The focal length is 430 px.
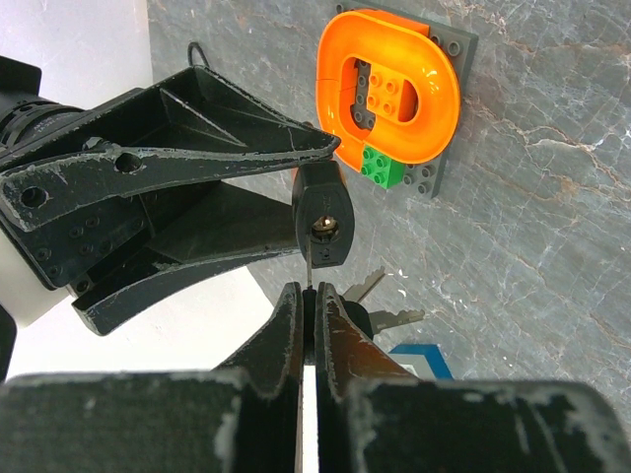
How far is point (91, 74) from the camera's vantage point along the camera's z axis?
75.7 cm

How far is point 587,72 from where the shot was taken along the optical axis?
0.759ft

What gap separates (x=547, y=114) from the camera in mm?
258

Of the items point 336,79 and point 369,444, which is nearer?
point 369,444

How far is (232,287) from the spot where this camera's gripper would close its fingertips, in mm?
686

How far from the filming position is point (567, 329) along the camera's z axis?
30.9 centimetres

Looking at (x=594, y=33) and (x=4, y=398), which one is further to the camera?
(x=594, y=33)

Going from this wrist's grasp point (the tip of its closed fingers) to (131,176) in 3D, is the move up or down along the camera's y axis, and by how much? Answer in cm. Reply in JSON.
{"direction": "up", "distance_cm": 4.1}

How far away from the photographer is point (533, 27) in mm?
244

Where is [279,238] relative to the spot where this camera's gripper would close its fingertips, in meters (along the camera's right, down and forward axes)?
(-0.016, -0.018, 0.054)

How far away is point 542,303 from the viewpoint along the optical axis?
31.6 centimetres

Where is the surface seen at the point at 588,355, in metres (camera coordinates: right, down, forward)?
(0.197, 0.086, 0.304)

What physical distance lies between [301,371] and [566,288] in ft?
0.930

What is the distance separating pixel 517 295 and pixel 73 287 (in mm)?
302

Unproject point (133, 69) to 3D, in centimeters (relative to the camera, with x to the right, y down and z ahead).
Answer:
(-34.3, -31.5, 80.3)

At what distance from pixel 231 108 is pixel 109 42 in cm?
68.4

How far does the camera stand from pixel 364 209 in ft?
1.454

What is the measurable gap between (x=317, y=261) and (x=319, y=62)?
0.771 ft

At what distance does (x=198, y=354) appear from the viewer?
736mm

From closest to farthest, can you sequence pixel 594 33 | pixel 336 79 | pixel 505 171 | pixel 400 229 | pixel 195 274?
1. pixel 195 274
2. pixel 594 33
3. pixel 505 171
4. pixel 336 79
5. pixel 400 229

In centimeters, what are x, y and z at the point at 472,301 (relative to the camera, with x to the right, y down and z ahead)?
(13.8, 5.7, 37.4)

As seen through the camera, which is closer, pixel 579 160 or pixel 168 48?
pixel 579 160

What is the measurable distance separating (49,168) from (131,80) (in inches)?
30.44

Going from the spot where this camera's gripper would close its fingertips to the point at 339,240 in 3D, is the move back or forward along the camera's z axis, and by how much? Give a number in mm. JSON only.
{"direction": "forward", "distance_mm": 29}

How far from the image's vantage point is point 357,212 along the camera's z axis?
45.4 cm

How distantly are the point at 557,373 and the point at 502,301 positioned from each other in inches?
2.71

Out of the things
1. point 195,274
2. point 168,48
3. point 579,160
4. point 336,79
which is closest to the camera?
point 195,274
